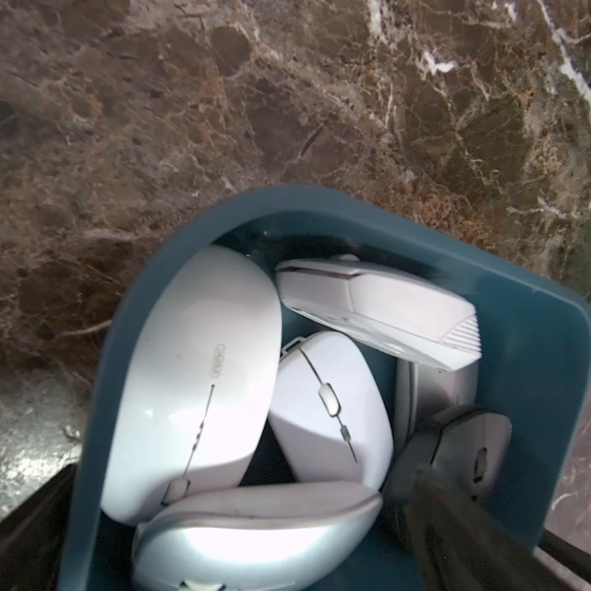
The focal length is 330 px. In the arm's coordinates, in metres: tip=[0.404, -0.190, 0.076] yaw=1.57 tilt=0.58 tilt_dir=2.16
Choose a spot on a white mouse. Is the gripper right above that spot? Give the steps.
White mouse: pixel (329, 423)
Where the gripper would land: (223, 448)
Gap right in the picture ≈ 0.053 m
Gap up in the picture ≈ -0.009 m (as if seen from straight overhead; perspective puts the point's pixel above the landing spot)
Picture right, in the arm's axes = (cos(yaw), sin(yaw)) = (cos(1.57), sin(1.57)) = (0.001, 1.000)
Picture up, in the arm's axes = (-sin(yaw), cos(yaw)) = (-1.000, 0.001)
Move = gap right · picture right + gap up · picture up = 0.053 · (0.001, 1.000) + (-0.009) · (-1.000, 0.001) = (0.009, 0.053) m
Goal = tip + move = (0.404, -0.190) + (0.009, 0.053) = (0.413, -0.137) m
Length of the move = √(0.009² + 0.053²) = 0.054 m
Lined up (within 0.02 m)? 0.054 ≥ 0.02, so no
